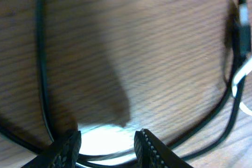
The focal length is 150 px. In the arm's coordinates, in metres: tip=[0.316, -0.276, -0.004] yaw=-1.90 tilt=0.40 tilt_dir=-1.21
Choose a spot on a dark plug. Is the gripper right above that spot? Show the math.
Dark plug: pixel (242, 32)
Spot straight below the gripper: (102, 131)
Error right in the picture ≈ 0.111 m
Error up in the picture ≈ 0.069 m
Picture right, in the arm's axes = (cos(yaw), sin(yaw)) = (cos(-1.90), sin(-1.90)) = (-0.323, -0.946)
Picture up, in the arm's axes = (-sin(yaw), cos(yaw)) = (0.946, -0.323)
Move = error right × picture right + error up × picture up = 0.111 × (-0.323, -0.946) + 0.069 × (0.946, -0.323) = (0.029, -0.127) m
New position = tip + move = (0.316, -0.276) + (0.029, -0.127) = (0.345, -0.403) m
Distance to move = √(0.029² + (-0.127)²) = 0.130 m
Lined up (within 0.02 m)? 0.130 ≥ 0.02, so no
